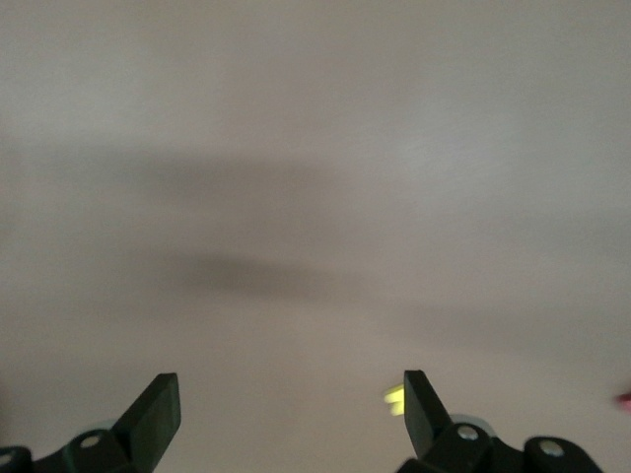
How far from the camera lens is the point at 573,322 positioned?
31.7 cm

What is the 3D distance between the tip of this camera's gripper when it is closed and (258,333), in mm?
164

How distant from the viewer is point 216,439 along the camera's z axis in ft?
1.123

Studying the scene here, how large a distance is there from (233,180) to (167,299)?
0.114m

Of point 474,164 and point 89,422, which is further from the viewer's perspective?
point 89,422

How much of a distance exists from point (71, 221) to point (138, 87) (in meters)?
0.120

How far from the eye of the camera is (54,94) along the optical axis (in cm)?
28.6

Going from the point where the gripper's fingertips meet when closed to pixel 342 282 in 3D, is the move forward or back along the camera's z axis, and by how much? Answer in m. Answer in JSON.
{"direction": "forward", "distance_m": 0.149}

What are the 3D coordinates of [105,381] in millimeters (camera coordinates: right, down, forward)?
(-187, 127, 333)

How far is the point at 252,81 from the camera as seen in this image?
0.926ft

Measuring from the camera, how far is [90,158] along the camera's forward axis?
0.294 metres

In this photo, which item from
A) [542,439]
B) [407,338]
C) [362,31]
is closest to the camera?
[542,439]

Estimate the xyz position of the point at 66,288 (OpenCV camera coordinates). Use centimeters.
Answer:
(-21.0, 4.2, 31.7)

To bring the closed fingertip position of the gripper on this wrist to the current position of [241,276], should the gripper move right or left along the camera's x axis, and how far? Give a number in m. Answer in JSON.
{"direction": "left", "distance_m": 0.052}

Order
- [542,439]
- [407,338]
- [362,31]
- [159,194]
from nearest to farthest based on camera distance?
1. [542,439]
2. [362,31]
3. [159,194]
4. [407,338]

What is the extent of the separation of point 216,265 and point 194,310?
0.044 m

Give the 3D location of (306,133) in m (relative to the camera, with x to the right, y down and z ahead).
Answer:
(-0.009, -0.079, 0.289)

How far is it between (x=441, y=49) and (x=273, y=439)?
0.352 meters

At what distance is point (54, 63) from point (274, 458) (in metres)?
0.372

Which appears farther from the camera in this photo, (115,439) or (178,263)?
(178,263)

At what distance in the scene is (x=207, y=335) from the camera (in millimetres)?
323

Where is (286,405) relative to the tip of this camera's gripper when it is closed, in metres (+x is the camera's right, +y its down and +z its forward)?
(-0.017, 0.088, 0.171)

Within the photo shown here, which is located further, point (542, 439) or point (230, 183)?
point (230, 183)

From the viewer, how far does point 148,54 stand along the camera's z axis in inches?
11.01

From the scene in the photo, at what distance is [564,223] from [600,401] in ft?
0.544

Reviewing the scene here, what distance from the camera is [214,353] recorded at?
0.326 metres

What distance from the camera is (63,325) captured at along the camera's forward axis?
323 mm
